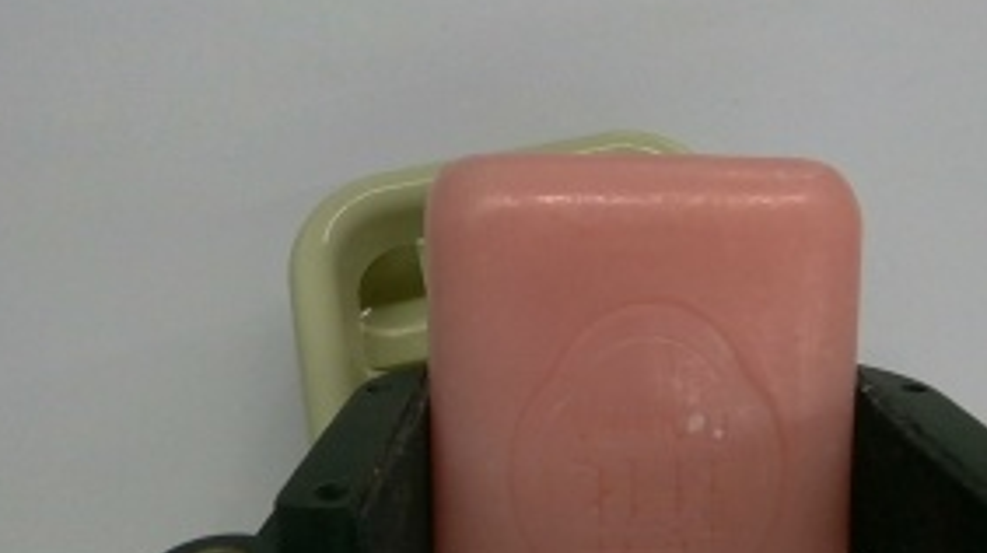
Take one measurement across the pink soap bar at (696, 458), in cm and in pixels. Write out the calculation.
True size ≈ 4.7 cm
Edge pixels: (435, 458), (848, 458)
Apparent size = 848 − 435 = 413 px
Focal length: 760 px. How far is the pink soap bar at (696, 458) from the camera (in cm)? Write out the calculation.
Distance from the camera = focal length × true size ÷ apparent size = 760 × 4.7 ÷ 413 = 8.6 cm
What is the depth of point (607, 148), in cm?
15.0
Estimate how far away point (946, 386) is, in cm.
17.0
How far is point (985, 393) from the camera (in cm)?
16.9
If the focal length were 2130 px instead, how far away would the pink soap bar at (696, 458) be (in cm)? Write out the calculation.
Distance from the camera = focal length × true size ÷ apparent size = 2130 × 4.7 ÷ 413 = 24.2 cm
